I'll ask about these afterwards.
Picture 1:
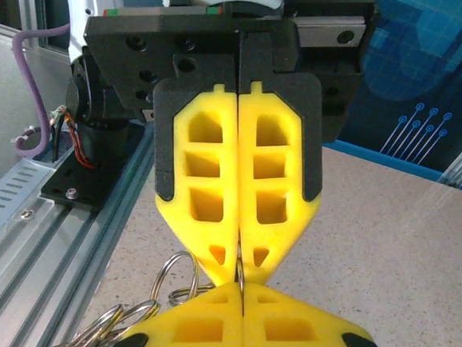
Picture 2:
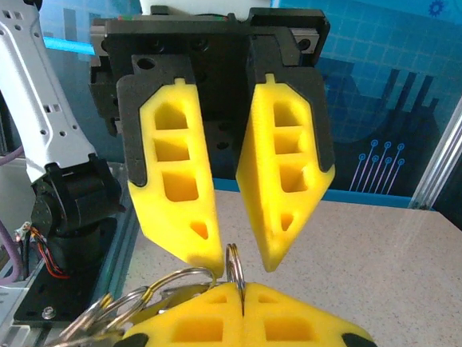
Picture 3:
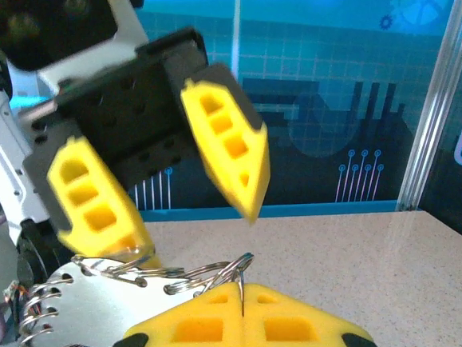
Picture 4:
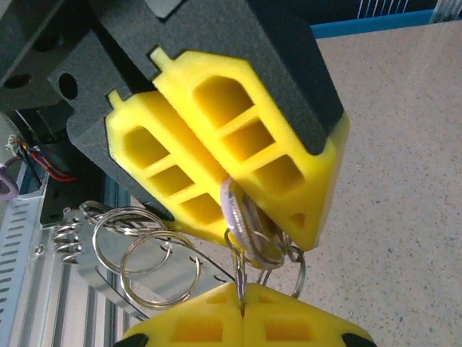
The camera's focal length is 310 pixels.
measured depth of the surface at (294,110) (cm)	6
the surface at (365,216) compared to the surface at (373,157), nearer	surface at (365,216)
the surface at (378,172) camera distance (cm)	40
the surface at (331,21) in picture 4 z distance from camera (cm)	68
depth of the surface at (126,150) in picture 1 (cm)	45
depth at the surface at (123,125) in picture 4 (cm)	8
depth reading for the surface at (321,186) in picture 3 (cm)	79
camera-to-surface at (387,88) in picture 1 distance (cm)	68
